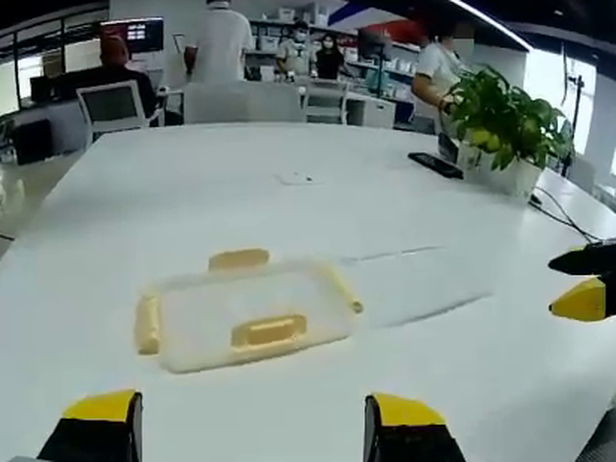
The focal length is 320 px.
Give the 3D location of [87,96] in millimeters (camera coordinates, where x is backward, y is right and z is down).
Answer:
(-1608, -1426, -948)

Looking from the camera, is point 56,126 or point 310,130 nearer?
point 310,130

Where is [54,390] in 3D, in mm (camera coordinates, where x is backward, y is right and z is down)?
(-160, -188, 122)

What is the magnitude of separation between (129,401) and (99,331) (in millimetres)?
192

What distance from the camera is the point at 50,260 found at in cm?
29.0

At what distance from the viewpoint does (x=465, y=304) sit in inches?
12.82

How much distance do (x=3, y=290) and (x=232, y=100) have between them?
1.001 m

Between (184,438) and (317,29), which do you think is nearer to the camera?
(184,438)

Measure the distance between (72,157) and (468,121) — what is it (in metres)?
3.976

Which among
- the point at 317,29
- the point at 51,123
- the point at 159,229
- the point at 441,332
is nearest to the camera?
the point at 441,332

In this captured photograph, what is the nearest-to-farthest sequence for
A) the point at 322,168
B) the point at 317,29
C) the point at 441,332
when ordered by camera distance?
the point at 441,332
the point at 322,168
the point at 317,29

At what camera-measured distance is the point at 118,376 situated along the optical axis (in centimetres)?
19.1

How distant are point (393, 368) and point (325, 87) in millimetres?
3280

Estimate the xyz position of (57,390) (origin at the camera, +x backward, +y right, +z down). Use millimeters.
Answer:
(-161, -186, 122)

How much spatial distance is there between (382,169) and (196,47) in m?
2.157

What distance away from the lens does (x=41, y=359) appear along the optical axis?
179 millimetres

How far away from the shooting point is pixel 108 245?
33.5 centimetres

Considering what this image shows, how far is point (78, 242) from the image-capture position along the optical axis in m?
0.332

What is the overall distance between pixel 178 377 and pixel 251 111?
1063 mm

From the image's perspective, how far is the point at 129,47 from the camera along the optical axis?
2.392 m

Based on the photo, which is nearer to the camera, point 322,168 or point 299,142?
point 322,168

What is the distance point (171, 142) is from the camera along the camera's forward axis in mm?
779

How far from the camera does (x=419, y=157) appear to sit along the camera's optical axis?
858 mm
